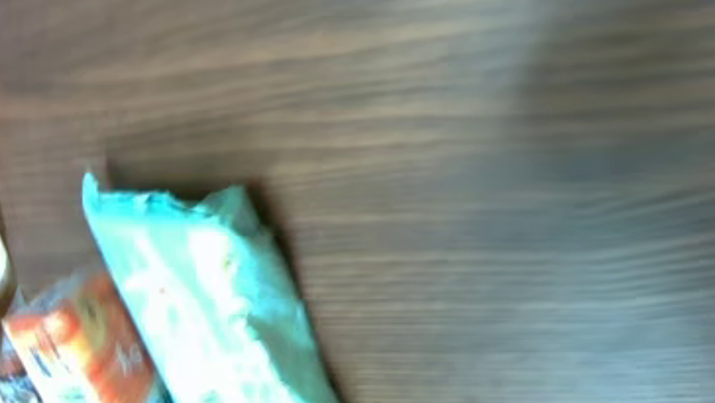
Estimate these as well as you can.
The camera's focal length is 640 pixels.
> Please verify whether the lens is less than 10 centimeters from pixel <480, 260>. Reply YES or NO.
NO.
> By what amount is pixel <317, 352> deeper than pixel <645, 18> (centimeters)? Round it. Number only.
9
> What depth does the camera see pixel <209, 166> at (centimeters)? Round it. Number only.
25
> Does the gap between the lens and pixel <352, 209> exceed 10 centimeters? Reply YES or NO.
YES.
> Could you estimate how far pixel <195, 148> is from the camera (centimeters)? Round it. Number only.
25
